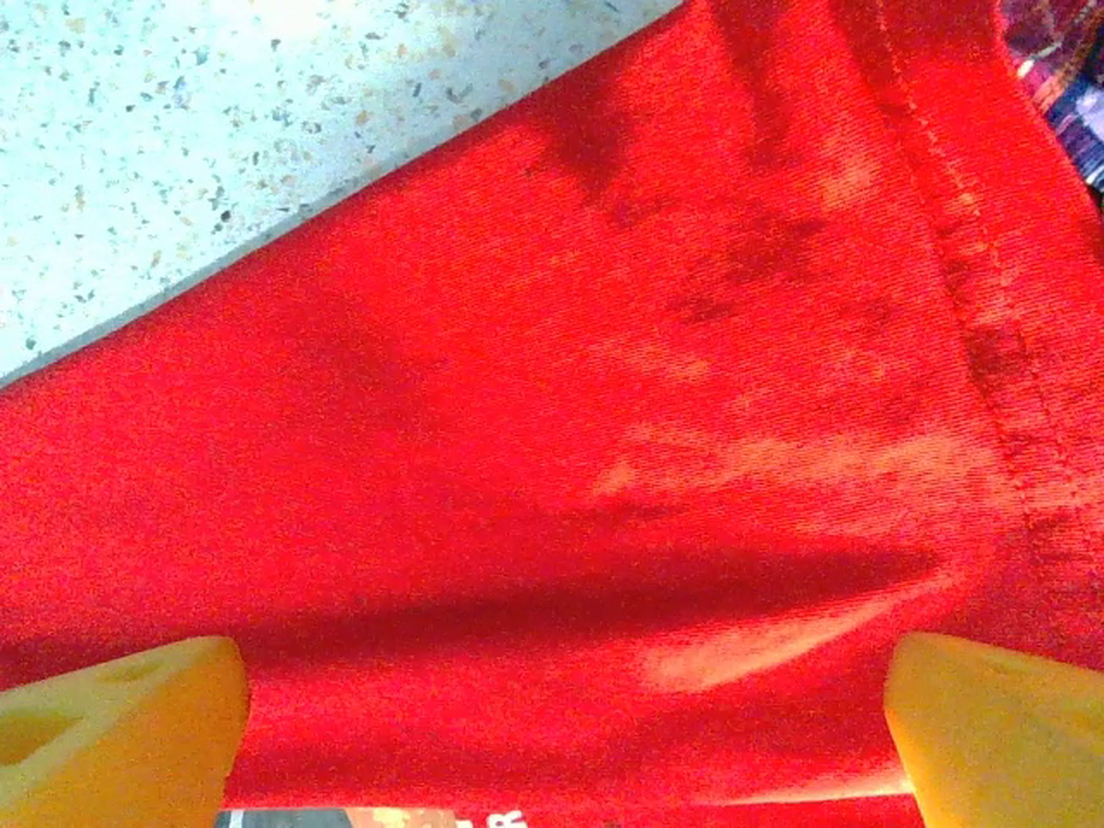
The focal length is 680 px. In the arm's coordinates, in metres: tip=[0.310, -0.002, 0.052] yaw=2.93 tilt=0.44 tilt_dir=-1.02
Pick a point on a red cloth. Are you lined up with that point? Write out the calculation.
Red cloth: at (564, 470)
Spot straight below the gripper: (627, 569)
Gap right in the image ≈ -0.012 m
Gap up in the image ≈ 0.020 m
Image right, in the arm's axes = (cos(yaw), sin(yaw)) = (cos(2.93), sin(2.93)) = (-0.978, 0.210)
Image up, in the arm's axes = (-sin(yaw), cos(yaw)) = (-0.210, -0.978)
Move = gap right × image right + gap up × image up = -0.012 × (-0.978, 0.210) + 0.020 × (-0.210, -0.978) = (0.008, -0.022) m
Goal = tip + move = (0.310, -0.002) + (0.008, -0.022) = (0.318, -0.024) m
Distance to move = √(0.008² + (-0.022)²) = 0.023 m
Lined up (within 0.02 m)? 0.023 ≥ 0.02, so no
